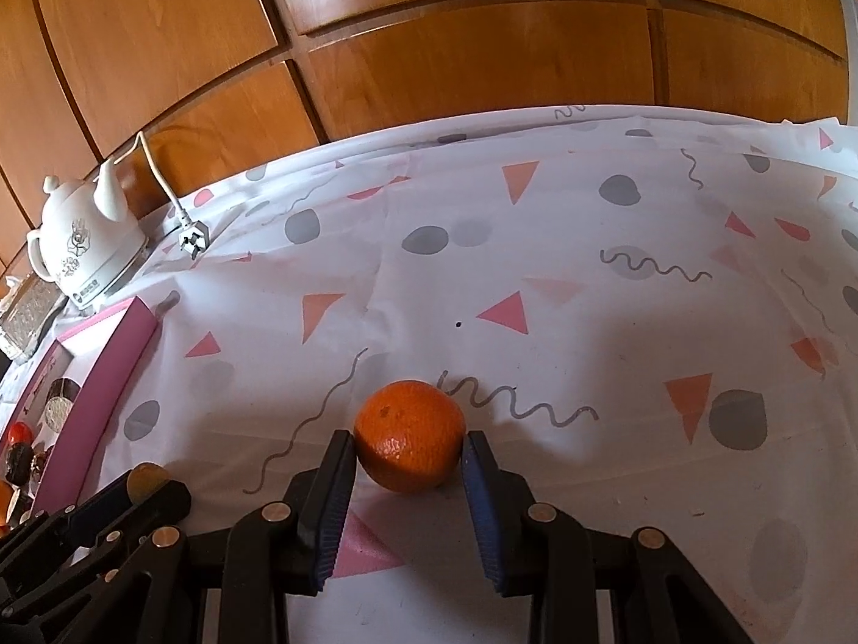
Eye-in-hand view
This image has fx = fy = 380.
Prompt: What's the actual width across the orange at (410, 428)?
Response: It measures about 3.6 cm.

